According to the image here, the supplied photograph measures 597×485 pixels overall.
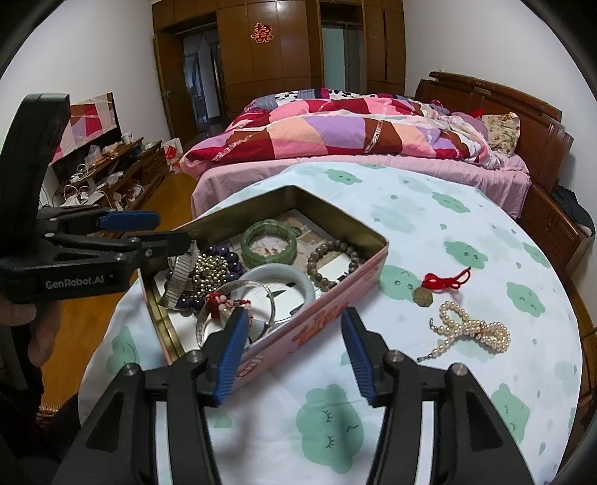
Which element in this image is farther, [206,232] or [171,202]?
[171,202]

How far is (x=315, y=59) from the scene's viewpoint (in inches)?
85.84

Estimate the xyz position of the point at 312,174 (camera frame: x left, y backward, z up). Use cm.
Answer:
(-3.7, -37.7, 13.9)

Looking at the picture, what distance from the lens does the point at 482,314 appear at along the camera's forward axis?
167mm

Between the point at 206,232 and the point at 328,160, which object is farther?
the point at 328,160

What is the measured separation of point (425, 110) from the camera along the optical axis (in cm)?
116.3

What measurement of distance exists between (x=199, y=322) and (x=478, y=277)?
0.974 ft

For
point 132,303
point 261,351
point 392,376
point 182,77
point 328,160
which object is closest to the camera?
point 392,376

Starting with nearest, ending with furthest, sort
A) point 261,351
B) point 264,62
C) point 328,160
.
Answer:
point 261,351 < point 328,160 < point 264,62

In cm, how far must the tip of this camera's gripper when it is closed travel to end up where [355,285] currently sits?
6.7

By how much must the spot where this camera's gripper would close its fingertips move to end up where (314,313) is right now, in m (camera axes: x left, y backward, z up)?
(-0.015, -0.023, -0.004)

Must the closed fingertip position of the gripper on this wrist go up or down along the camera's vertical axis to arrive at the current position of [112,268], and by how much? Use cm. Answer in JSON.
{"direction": "up", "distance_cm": 3.0}

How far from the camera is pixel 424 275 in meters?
0.21

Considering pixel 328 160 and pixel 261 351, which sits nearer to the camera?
pixel 261 351

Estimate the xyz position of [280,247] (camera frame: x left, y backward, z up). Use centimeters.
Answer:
(1.2, -25.5, 0.8)

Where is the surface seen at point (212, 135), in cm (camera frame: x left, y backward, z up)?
(132.3, -333.2, 201.8)

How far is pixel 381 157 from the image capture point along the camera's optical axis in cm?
83.7

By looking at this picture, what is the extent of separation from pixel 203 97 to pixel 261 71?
2104 millimetres

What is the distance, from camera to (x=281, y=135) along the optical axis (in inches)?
32.13

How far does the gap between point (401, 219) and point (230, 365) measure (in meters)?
0.28

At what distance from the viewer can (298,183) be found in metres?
0.36

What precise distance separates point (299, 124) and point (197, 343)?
90.4 centimetres

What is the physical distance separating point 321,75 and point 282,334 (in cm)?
322.0

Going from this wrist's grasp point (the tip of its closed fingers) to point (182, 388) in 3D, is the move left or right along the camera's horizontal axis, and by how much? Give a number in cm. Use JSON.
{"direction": "left", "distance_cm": 3.6}

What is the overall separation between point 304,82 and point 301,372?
341.8 centimetres

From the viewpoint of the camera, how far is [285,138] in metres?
0.81

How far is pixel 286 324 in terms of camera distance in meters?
0.14
